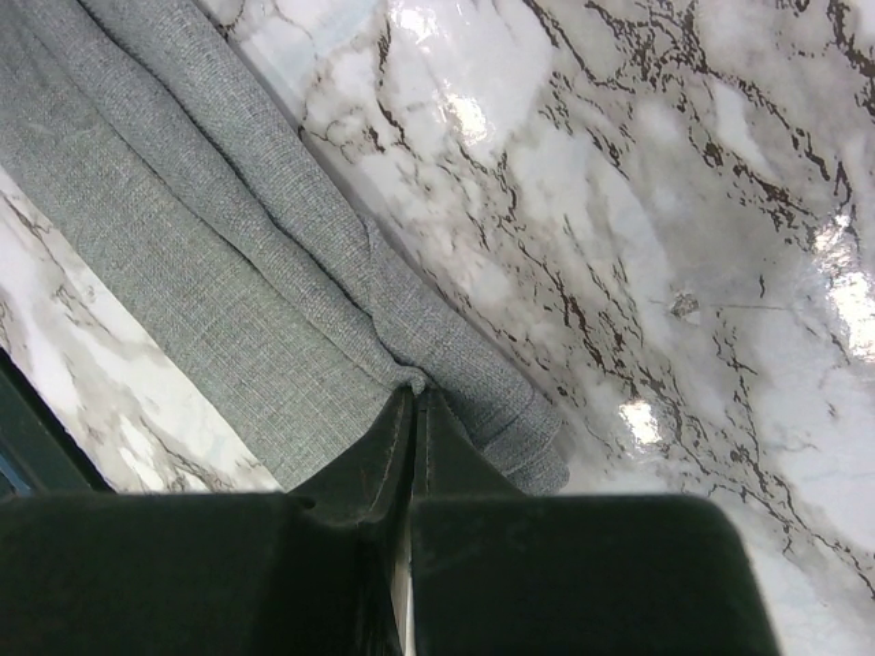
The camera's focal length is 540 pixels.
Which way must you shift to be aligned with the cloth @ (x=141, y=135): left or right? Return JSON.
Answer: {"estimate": "left"}
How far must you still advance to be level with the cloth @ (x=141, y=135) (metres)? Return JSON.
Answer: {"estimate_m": 0.057}
